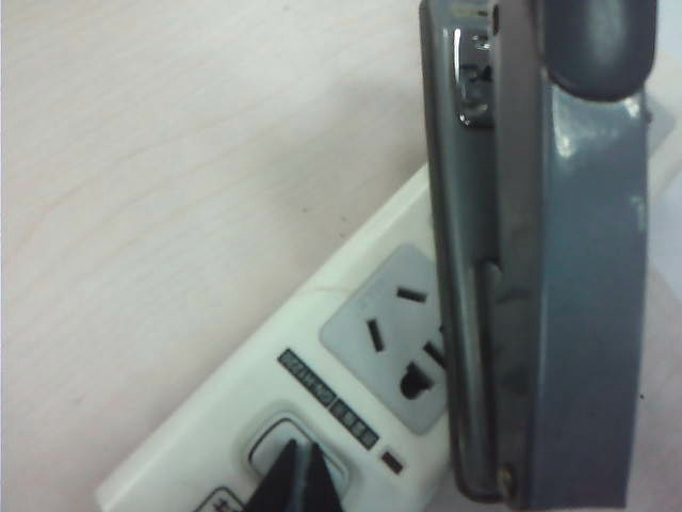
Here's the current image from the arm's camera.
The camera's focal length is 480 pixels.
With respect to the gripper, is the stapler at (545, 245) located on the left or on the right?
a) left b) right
b
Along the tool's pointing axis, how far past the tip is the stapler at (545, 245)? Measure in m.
0.010 meters
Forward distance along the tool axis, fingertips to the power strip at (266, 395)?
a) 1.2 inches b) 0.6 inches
b
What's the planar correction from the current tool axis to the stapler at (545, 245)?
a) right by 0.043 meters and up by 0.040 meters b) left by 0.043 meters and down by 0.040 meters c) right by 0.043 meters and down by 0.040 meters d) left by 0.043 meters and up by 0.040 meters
a
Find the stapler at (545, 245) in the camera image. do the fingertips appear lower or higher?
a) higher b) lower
b
